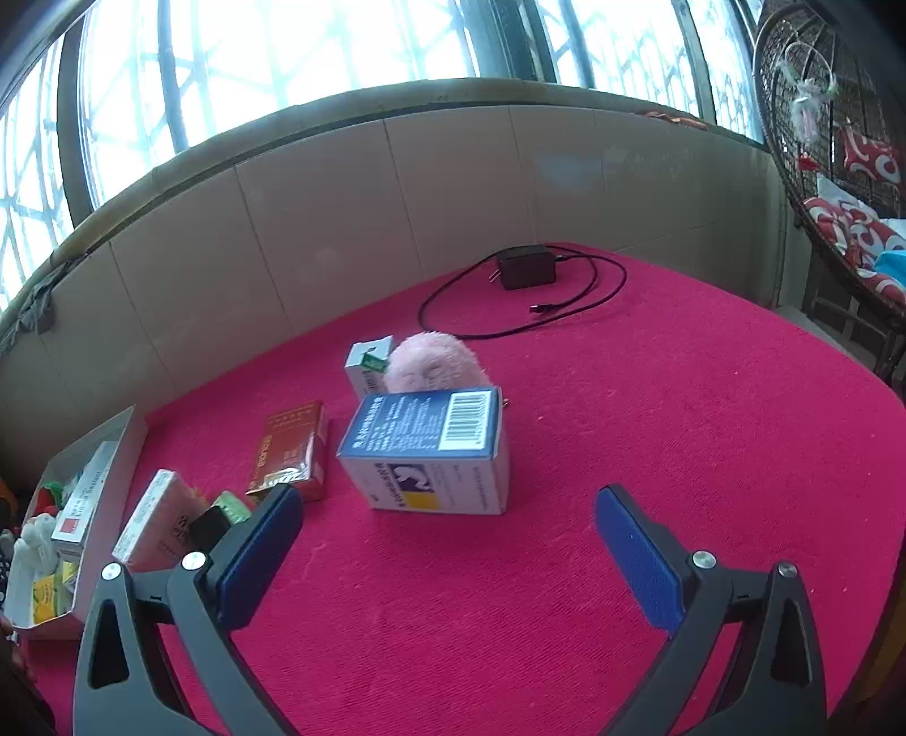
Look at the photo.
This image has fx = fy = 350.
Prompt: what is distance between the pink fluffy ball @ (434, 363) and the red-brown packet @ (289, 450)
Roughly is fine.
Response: 12 cm

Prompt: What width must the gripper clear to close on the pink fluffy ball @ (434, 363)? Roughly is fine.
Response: 4 cm

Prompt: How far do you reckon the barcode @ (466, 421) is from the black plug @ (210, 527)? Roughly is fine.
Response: 17 cm

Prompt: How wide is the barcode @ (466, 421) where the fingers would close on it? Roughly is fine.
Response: 2 cm

